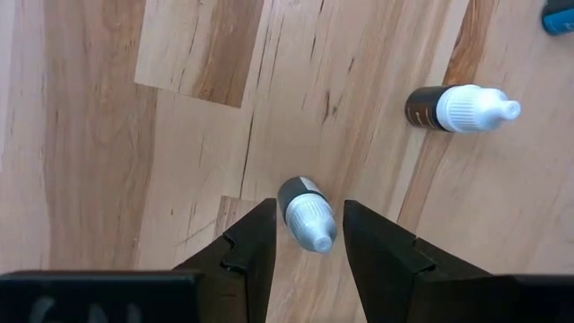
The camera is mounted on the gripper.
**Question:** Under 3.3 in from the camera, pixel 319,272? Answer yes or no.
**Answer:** no

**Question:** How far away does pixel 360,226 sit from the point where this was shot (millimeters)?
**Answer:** 89 mm

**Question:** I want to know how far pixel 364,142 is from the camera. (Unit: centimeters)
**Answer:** 14.0 cm

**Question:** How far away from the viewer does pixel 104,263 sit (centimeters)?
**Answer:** 13.4 cm

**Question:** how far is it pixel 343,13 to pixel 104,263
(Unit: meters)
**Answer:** 0.157 m

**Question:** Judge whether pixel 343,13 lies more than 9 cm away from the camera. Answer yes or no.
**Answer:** yes

